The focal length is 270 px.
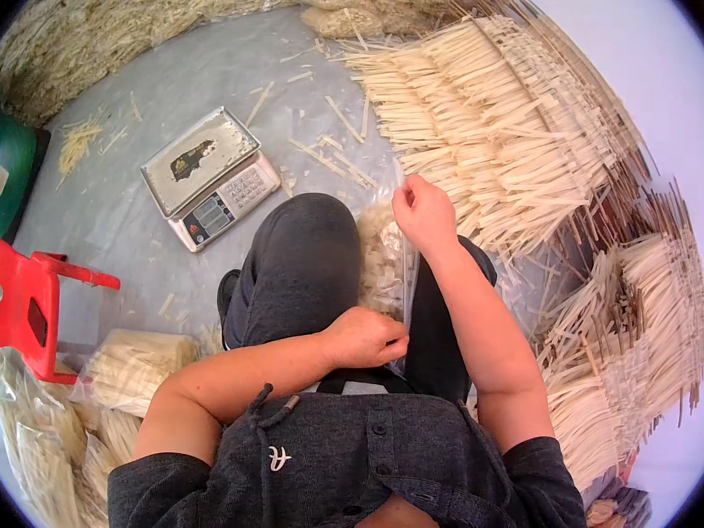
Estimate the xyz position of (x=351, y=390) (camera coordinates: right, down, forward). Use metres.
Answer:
(0.000, 0.165, 0.325)

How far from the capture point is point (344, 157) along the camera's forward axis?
2.736 feet

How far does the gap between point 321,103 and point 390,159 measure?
33.4 cm

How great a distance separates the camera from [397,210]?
0.348 meters

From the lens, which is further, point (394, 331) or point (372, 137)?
point (372, 137)

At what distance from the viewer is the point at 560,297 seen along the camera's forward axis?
0.966m

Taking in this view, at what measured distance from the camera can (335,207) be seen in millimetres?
417

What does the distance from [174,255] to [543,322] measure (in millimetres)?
1353

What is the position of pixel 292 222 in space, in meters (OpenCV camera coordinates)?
(-0.087, -0.061, 0.388)

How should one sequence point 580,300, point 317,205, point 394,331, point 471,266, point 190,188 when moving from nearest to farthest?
point 471,266
point 394,331
point 317,205
point 190,188
point 580,300

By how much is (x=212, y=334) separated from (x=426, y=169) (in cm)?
85.1

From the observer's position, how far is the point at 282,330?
349 millimetres

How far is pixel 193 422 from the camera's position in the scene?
0.206m

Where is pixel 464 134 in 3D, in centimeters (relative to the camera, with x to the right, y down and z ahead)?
(41.0, -47.1, 84.0)

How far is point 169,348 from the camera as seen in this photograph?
0.527 meters

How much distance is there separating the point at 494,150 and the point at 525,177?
0.147 meters

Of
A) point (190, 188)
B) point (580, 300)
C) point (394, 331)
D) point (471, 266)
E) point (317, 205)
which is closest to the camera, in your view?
point (471, 266)

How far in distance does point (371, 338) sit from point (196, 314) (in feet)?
1.858

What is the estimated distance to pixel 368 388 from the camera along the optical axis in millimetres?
336

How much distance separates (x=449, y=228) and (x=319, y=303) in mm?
199

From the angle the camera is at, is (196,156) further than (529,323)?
No

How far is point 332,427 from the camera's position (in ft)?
0.643
